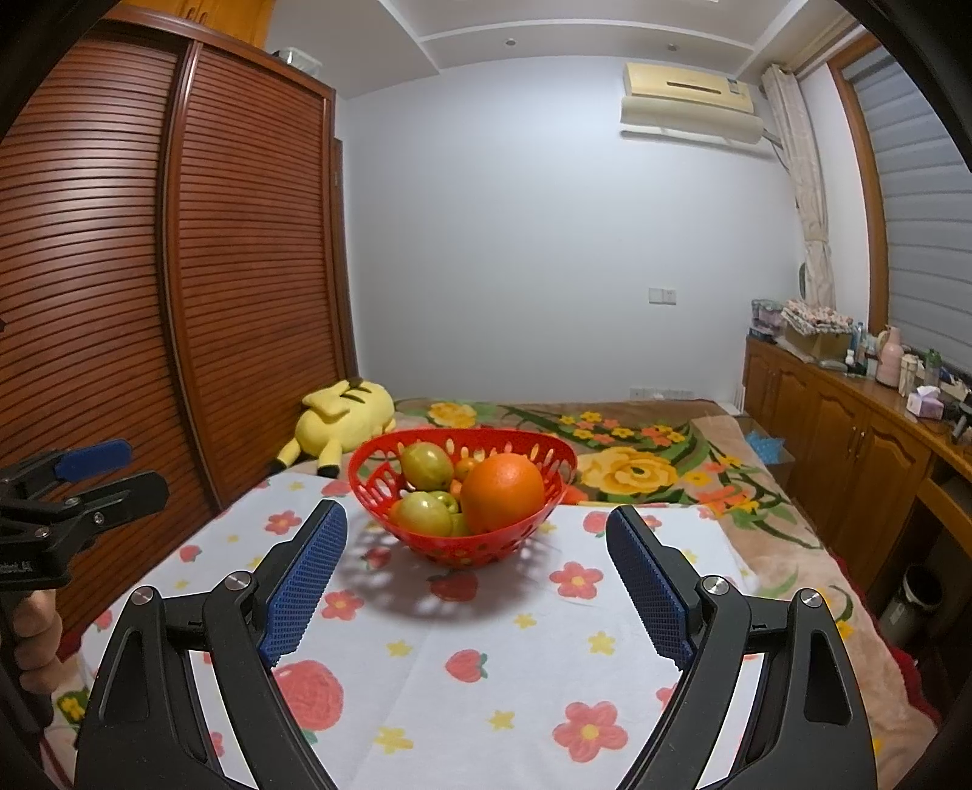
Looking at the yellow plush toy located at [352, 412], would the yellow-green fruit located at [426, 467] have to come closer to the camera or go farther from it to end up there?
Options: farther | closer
farther
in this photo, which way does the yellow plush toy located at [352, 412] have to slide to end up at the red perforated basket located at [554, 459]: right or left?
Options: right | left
right
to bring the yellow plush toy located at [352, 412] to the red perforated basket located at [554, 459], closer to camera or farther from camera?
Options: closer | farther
closer
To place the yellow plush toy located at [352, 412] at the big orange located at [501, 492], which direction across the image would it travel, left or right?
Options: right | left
right
